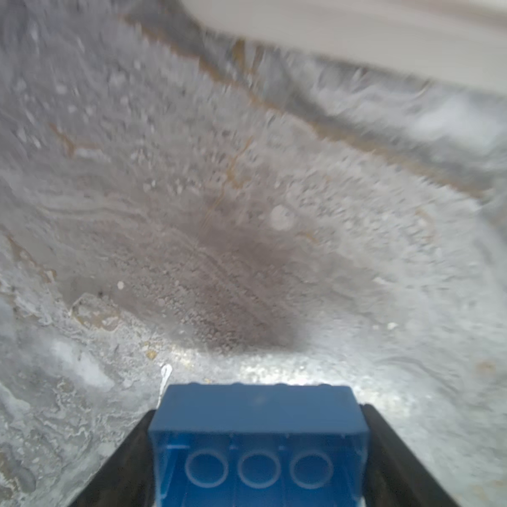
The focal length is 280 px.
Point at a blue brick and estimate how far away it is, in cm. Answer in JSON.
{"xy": [262, 446], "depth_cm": 8.2}
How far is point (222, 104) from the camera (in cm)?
11.5
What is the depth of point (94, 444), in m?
0.143
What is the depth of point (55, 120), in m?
0.115
